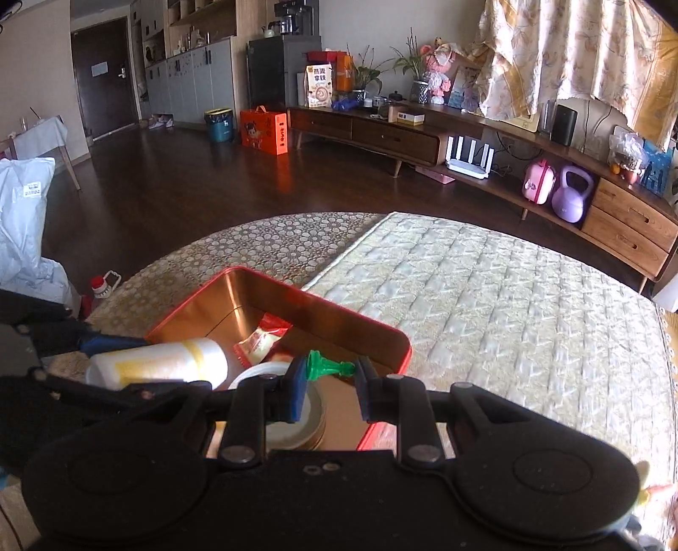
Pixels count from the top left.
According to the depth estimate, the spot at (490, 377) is 26.4 cm from the camera.
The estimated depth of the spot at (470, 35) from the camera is 117.7 cm.
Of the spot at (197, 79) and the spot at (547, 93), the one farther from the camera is the spot at (197, 79).
